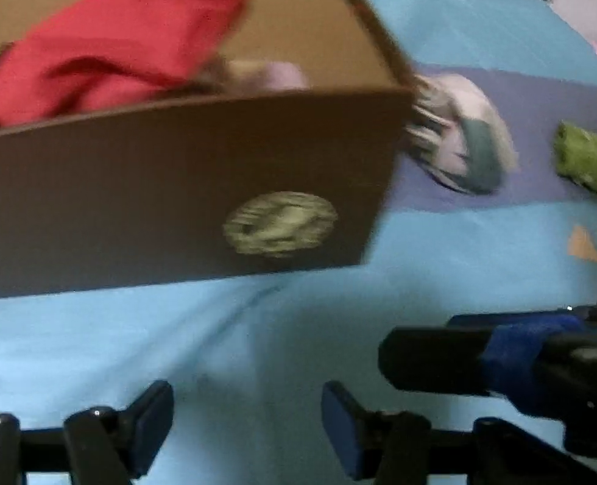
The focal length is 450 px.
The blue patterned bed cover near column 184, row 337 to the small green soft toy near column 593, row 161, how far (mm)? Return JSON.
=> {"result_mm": 301}
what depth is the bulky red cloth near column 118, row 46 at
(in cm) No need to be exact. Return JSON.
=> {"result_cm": 15}
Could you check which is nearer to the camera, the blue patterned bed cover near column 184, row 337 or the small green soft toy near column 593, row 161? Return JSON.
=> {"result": "blue patterned bed cover"}
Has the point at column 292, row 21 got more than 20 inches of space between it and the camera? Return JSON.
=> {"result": false}
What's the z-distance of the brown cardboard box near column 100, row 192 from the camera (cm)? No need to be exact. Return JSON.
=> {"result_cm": 15}
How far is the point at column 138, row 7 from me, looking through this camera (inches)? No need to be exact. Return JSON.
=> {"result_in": 6}
